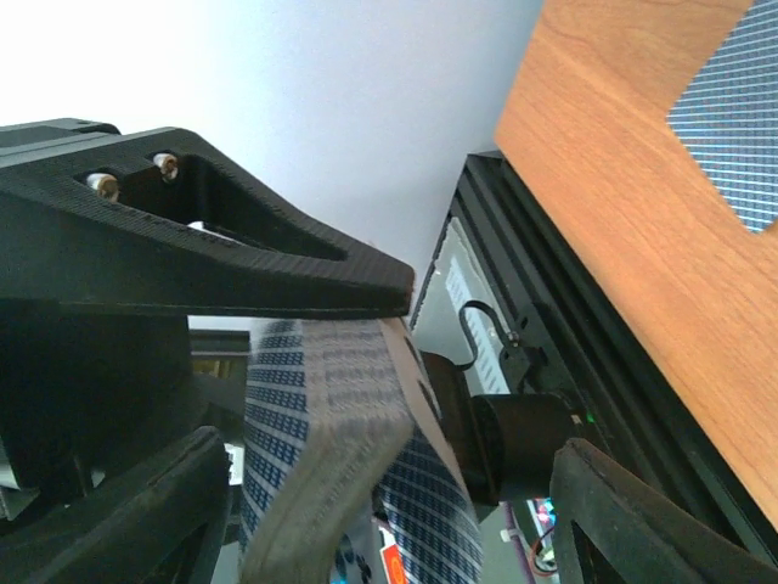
[request] Determine the left-right offset of the deck located at (328, 462) from the fingertips. Answer in mm. No need to be exact.
[reply] 9 millimetres left
